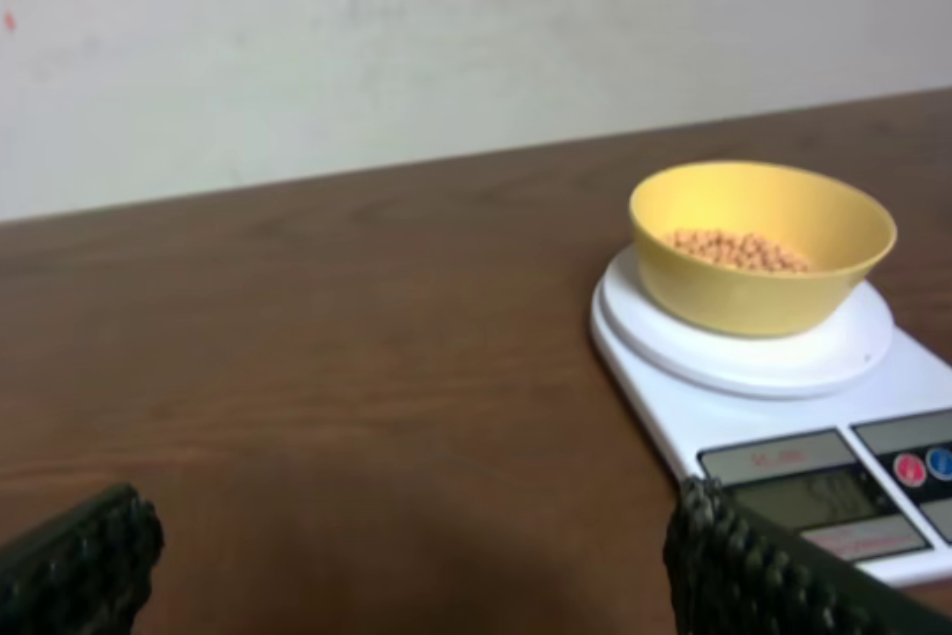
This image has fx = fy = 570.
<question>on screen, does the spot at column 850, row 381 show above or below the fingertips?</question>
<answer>above</answer>
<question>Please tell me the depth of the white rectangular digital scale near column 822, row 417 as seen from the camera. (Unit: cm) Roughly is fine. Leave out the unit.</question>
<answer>25</answer>
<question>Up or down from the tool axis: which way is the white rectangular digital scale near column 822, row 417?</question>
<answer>down</answer>
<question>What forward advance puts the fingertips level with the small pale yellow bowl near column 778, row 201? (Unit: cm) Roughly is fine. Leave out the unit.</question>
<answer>25</answer>
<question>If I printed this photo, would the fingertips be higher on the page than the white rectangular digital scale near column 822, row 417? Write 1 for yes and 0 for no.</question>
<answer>0</answer>
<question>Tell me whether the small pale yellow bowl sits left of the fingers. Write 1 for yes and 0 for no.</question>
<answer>0</answer>
